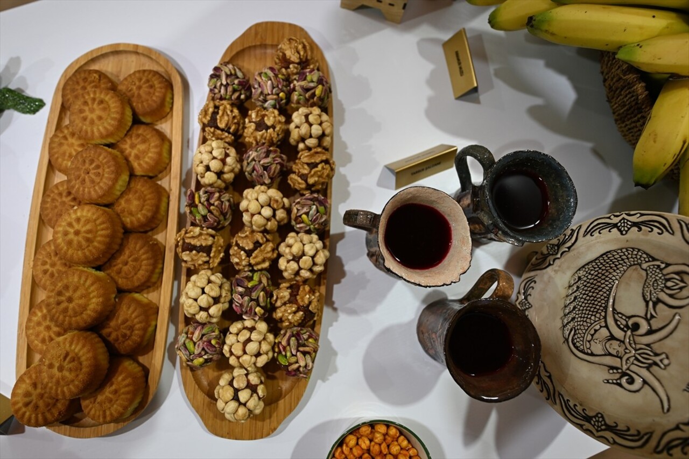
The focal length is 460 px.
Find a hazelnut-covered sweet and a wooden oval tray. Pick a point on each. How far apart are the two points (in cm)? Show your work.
Hazelnut-covered sweet: at (206, 296), depth ≈ 39.3 cm
Wooden oval tray: at (209, 377), depth ≈ 42.3 cm
Gap across the image ≈ 7.9 cm
Depth gap = 42.3 - 39.3 = 3.0 cm
Distance = √(gap across the image² + depth gap²) = √(7.9² + 3.0²) = 8.5 cm
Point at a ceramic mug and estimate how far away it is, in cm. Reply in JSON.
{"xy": [482, 340], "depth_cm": 38.7}
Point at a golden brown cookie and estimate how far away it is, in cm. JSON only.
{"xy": [74, 365], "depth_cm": 38.8}
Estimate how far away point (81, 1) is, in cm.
51.3
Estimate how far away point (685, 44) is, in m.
0.350
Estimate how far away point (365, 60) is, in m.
0.502
